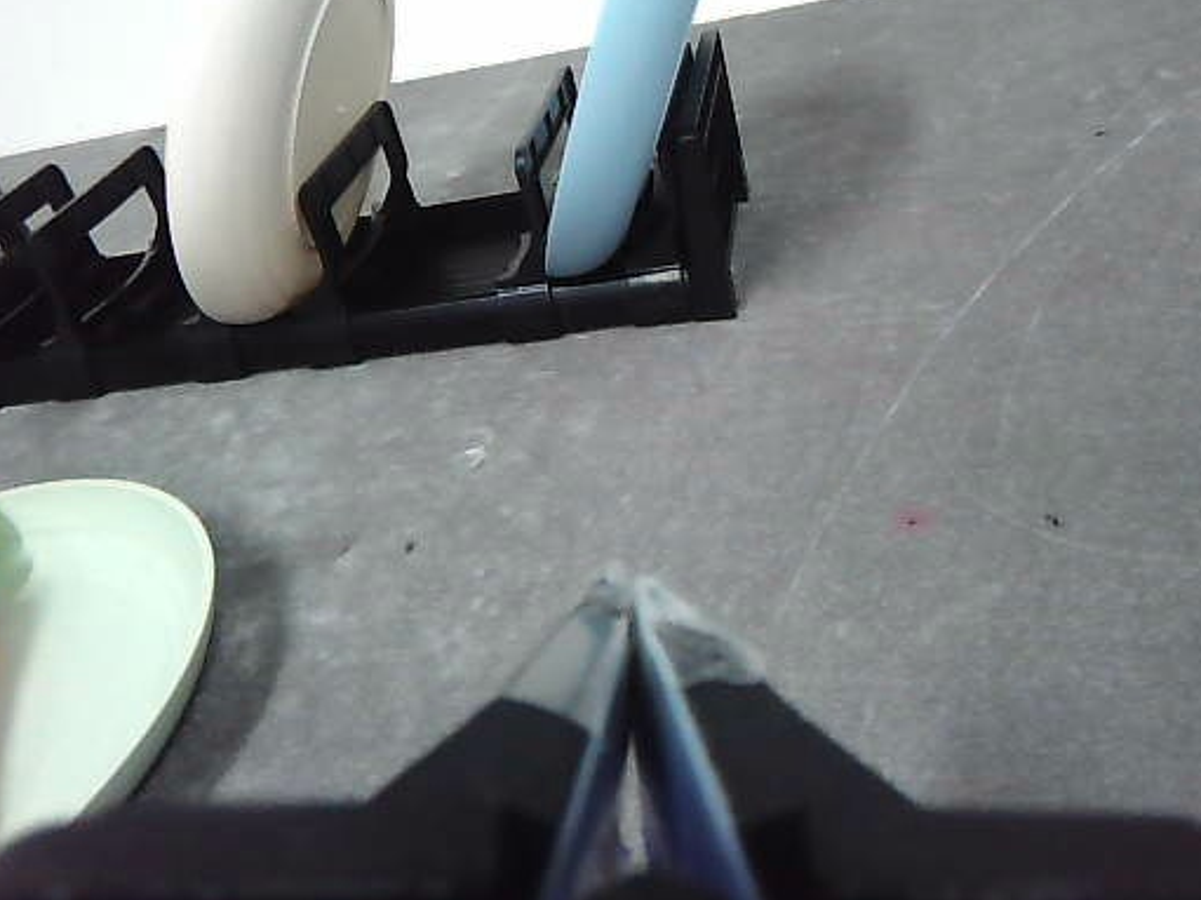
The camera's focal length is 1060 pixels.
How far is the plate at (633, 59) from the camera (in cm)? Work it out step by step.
Actual size ~ 3.0 cm
Edges: (592, 41), (678, 66)
Size in the image = sqrt((678 - 592)**2 + (66 - 41)**2) = 90 px
Depth = focal length * actual size / size in the image = 1060 * 3.0 / 90 = 35.3 cm
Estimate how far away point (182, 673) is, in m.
0.289
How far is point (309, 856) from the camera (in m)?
0.054
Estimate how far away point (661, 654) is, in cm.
10.6
